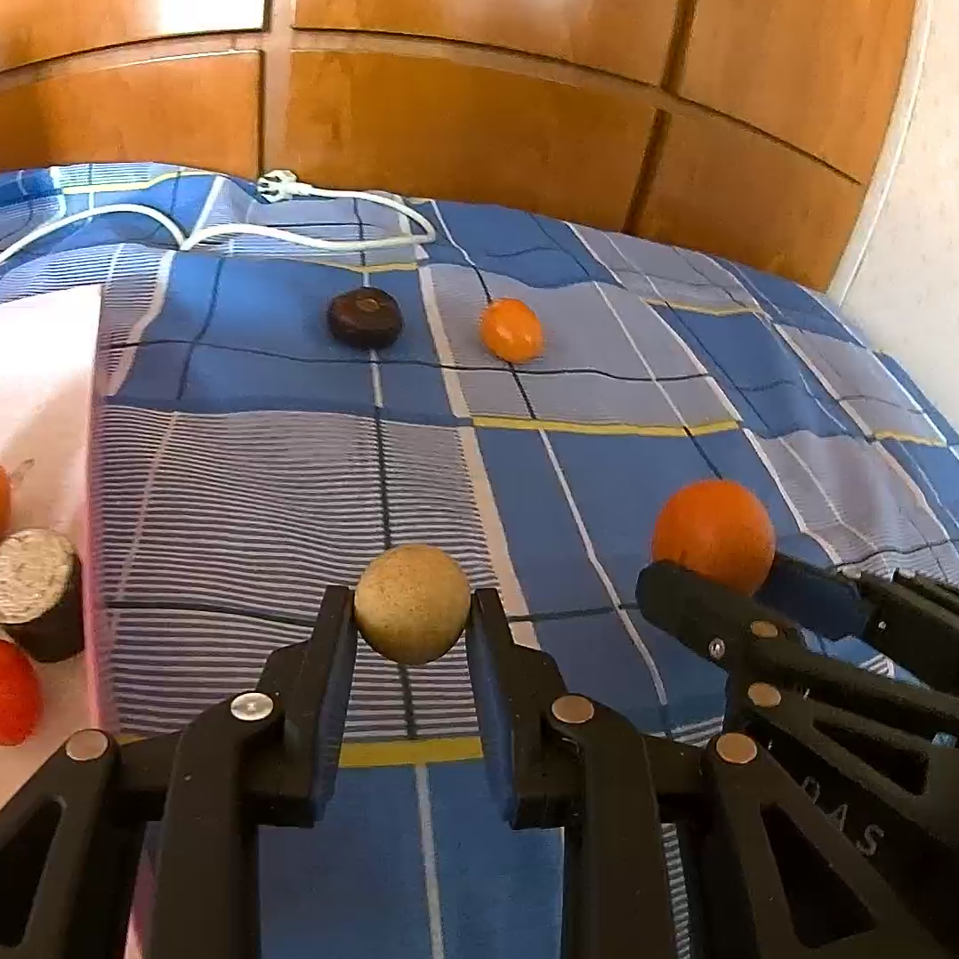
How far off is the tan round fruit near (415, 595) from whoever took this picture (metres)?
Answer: About 0.11 m
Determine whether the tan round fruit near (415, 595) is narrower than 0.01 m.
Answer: No
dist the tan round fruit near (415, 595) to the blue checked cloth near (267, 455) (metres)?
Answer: About 0.13 m
